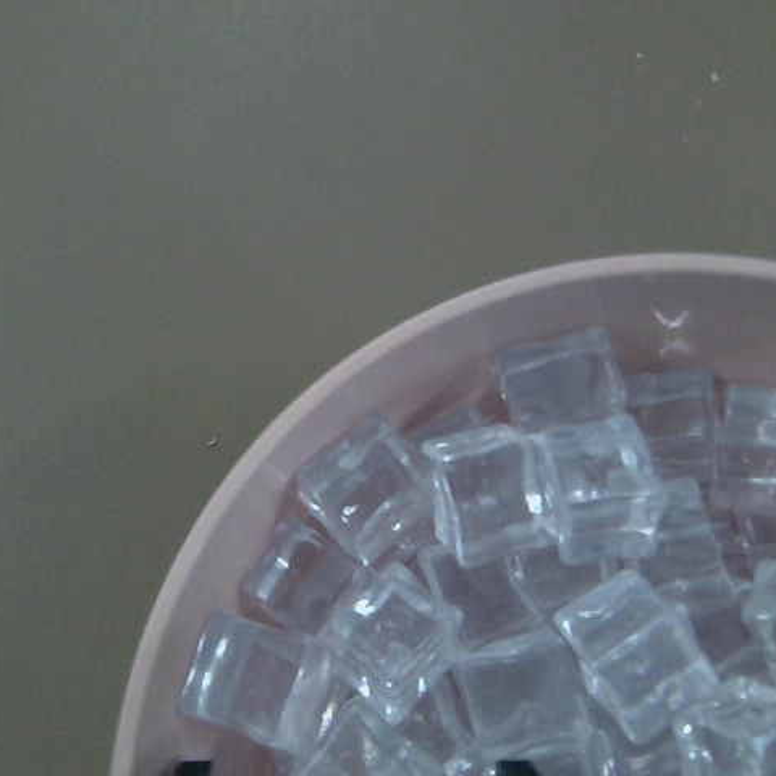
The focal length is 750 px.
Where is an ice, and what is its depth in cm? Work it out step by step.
Pixel: (565, 380)
Endpoints: (503, 397), (618, 367)
Size in the image = √((618 − 503)² + (397 − 367)²) = 119 px
Actual size ≈ 2.6 cm
Distance = focal length × actual size / size in the image = 750 × 2.6 / 119 = 16.4 cm
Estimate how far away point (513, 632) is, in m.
0.161
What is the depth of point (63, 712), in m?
0.227
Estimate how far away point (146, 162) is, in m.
0.256
